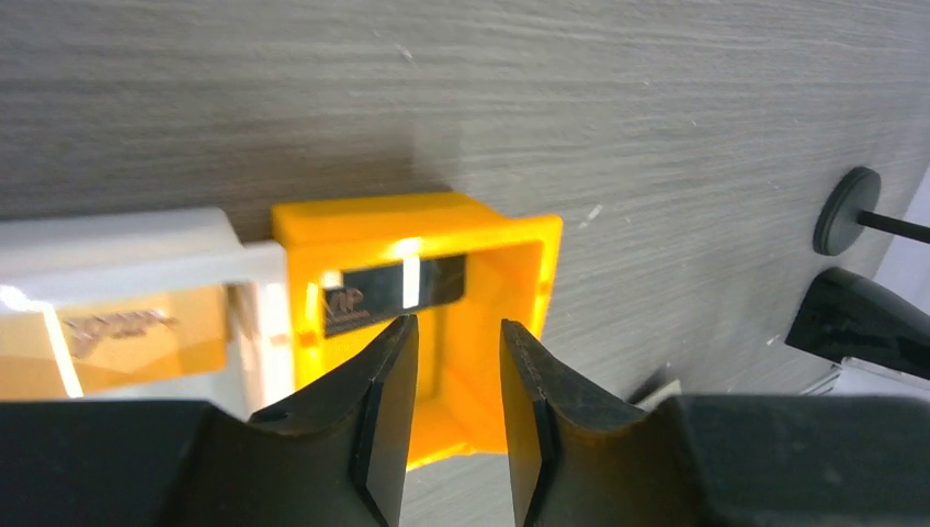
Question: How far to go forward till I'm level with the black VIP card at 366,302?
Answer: about 5.5 cm

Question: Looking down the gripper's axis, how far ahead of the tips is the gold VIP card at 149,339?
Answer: about 1.3 cm

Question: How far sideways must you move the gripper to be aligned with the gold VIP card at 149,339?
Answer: 11.9 cm left

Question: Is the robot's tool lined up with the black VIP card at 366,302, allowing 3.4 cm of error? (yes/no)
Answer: no

